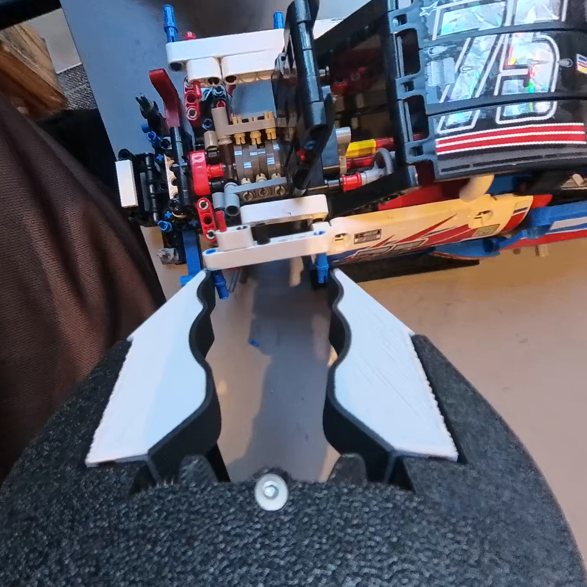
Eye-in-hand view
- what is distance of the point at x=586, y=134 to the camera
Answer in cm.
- 12.0 centimetres
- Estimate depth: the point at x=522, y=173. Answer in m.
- 0.137 metres
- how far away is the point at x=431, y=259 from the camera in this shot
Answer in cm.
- 17.7 centimetres
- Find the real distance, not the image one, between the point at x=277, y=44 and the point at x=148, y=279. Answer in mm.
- 149 millimetres
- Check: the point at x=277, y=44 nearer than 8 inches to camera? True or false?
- true
